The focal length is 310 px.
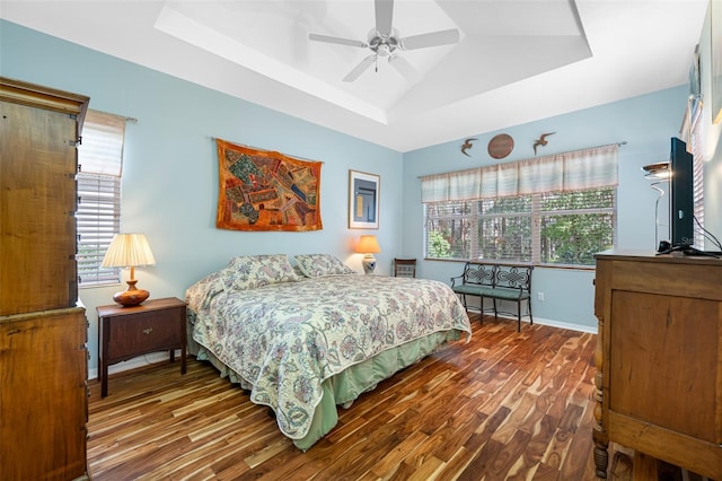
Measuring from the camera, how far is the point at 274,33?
112 inches

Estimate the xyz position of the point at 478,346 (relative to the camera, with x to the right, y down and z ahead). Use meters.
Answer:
(1.23, 1.10, 3.23)

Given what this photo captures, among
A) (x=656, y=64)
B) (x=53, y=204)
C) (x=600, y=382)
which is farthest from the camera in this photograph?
(x=656, y=64)

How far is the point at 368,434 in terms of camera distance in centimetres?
181

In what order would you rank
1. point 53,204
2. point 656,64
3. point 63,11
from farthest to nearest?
point 656,64, point 63,11, point 53,204

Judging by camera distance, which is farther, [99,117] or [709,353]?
[99,117]

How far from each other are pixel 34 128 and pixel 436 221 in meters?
4.72

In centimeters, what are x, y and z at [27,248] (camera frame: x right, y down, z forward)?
(-124, 3, 116)

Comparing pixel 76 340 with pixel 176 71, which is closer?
pixel 76 340

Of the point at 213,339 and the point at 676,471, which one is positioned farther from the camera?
the point at 213,339

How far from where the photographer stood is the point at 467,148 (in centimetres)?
470

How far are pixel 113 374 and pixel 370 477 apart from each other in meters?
2.33

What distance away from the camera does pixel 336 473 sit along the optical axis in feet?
4.94

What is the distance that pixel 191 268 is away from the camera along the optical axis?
10.1ft

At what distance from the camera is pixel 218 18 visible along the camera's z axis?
8.49 ft

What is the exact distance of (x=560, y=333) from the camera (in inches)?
143

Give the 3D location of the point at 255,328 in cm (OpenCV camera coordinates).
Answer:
(-70, 58, 206)

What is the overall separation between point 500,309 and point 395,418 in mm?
2953

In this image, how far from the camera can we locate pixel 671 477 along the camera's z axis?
149 cm

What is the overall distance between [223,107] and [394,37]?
1.93m

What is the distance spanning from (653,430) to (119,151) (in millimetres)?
3893

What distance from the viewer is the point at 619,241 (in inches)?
139

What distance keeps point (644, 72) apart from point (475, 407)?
3.40m
